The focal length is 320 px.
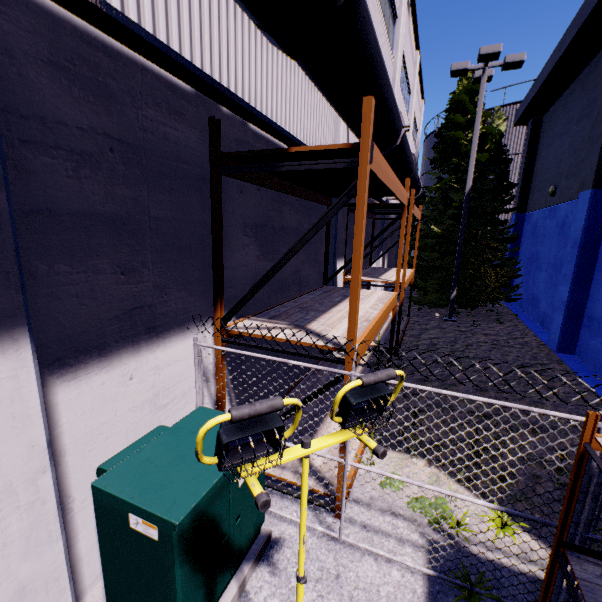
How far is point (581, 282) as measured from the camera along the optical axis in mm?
9816

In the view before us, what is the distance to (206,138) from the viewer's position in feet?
12.5

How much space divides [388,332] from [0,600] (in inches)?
418

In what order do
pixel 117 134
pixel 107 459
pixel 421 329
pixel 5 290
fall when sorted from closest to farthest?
1. pixel 5 290
2. pixel 117 134
3. pixel 107 459
4. pixel 421 329

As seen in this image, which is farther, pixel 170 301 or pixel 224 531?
pixel 170 301

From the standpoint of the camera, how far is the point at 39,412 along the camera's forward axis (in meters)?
2.22

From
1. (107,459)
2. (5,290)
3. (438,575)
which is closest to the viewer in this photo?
(5,290)

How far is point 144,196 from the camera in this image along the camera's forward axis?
309 centimetres

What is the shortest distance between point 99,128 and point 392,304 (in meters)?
5.70

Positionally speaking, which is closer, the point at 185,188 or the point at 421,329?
the point at 185,188

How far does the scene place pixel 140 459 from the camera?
108 inches

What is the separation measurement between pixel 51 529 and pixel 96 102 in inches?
131

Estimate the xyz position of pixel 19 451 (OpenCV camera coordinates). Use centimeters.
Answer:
(-190, 102, 213)

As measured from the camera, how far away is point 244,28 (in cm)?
425

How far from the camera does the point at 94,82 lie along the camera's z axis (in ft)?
8.40

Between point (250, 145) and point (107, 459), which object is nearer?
point (107, 459)

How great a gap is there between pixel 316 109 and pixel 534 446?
7690mm

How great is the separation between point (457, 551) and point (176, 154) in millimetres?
5448

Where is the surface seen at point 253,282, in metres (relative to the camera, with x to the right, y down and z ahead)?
(-0.77, -0.29, 5.15)

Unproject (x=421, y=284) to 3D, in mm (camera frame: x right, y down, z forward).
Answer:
(6659, -901, 17748)

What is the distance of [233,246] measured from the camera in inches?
179

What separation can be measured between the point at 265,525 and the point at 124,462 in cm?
213
